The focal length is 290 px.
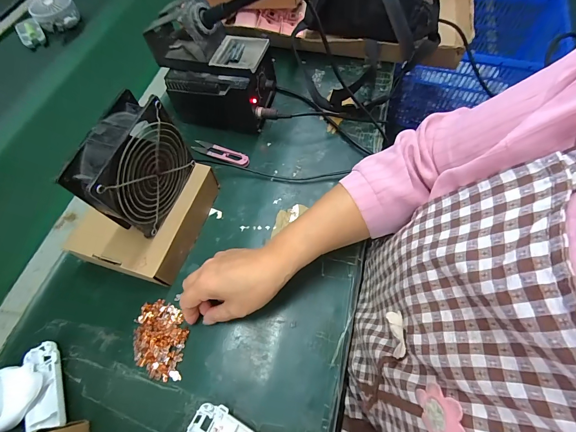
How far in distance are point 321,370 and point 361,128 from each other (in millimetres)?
369

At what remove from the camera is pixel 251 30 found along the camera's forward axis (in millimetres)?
546

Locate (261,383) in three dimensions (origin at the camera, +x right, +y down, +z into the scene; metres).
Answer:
(-0.029, 0.187, 0.330)

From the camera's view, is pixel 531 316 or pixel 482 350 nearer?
pixel 531 316

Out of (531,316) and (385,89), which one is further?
(385,89)

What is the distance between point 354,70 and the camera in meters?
0.558

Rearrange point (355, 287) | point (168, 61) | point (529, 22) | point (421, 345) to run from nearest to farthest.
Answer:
point (421, 345)
point (355, 287)
point (168, 61)
point (529, 22)

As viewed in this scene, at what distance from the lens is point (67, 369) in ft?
1.134

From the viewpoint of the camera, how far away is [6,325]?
36.3cm

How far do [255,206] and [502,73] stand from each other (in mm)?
1158

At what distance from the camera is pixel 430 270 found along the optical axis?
9.28 inches

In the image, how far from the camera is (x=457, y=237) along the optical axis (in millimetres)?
220

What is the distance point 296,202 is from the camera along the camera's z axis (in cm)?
43.5

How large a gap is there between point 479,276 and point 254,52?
409mm

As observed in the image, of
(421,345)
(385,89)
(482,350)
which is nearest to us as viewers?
(482,350)

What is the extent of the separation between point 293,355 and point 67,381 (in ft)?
0.859

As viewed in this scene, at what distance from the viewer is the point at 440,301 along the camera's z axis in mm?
227

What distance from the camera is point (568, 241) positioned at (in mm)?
154

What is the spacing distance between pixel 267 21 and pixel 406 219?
1.735 feet

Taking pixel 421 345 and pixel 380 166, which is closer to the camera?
pixel 421 345

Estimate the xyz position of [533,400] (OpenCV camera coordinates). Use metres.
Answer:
(0.133, 0.100, 0.159)

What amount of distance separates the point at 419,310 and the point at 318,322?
0.147m

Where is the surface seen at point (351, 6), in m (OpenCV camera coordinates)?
(0.110, -0.365, 0.513)
